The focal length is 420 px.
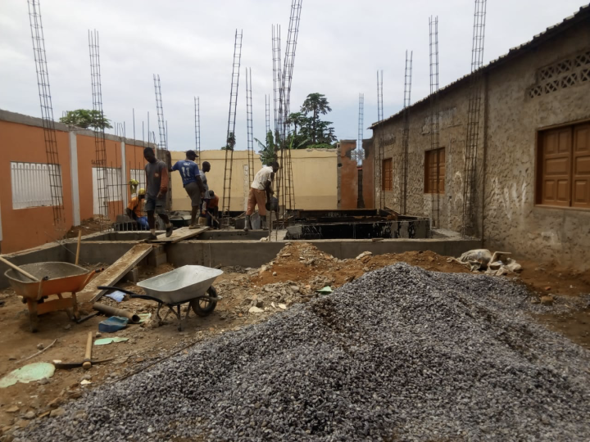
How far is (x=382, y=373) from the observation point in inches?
133

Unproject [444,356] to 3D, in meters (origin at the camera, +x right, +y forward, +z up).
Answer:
(1.27, 3.56, -1.15)

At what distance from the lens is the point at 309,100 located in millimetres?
32844

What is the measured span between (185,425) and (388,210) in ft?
34.7

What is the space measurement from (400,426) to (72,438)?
2.17m

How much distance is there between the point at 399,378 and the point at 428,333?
34.0 inches

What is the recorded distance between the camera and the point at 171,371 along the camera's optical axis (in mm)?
3398

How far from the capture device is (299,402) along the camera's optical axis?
9.66 ft

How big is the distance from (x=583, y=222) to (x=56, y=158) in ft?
40.0

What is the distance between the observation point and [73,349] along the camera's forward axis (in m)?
4.25

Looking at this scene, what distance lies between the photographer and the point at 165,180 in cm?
709

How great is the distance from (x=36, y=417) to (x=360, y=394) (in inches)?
92.9

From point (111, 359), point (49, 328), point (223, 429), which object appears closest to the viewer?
point (223, 429)

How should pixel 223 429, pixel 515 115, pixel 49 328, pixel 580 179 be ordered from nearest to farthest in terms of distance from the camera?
pixel 223 429 < pixel 49 328 < pixel 580 179 < pixel 515 115

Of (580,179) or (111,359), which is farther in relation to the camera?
(580,179)

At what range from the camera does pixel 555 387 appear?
3238mm

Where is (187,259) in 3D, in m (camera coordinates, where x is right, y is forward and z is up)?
(-1.97, 7.68, -0.70)

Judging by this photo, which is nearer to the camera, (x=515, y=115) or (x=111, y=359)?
(x=111, y=359)

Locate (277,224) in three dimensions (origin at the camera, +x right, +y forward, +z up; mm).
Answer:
(-371, 8852, -78)

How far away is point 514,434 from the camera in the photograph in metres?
2.74

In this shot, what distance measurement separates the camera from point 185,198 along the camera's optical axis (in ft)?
60.7

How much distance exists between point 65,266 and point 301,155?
13.6 metres

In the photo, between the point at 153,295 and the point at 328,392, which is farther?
the point at 153,295
